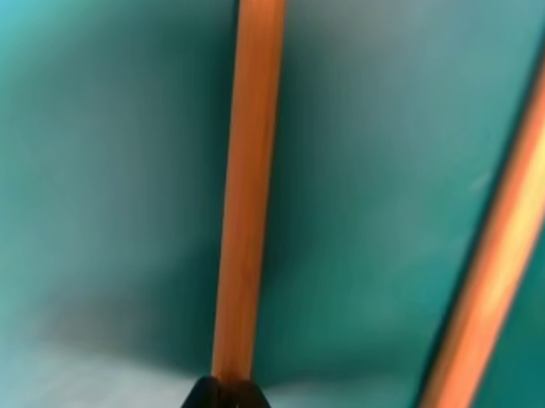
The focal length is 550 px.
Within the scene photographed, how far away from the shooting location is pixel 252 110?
8.8 centimetres

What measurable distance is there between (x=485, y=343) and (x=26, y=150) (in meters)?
0.088

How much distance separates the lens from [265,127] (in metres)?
0.089

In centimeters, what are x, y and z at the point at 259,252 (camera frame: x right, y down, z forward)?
(-0.3, 0.8, 9.4)

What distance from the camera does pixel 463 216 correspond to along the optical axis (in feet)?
0.314

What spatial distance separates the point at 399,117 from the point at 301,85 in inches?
0.66

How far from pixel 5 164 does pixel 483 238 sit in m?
0.083

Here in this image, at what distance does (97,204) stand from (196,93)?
0.086ft

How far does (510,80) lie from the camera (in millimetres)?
91

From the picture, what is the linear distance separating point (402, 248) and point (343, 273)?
1.1cm

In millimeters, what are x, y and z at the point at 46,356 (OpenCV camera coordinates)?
(-43, 29, 101)

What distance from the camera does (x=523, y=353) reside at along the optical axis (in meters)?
0.099

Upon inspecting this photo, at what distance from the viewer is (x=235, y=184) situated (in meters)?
0.091

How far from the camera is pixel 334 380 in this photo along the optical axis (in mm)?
103

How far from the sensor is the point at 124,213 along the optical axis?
0.308 feet

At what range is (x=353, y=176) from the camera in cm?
9.3

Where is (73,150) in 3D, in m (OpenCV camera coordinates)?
(-0.034, -0.009, 0.091)
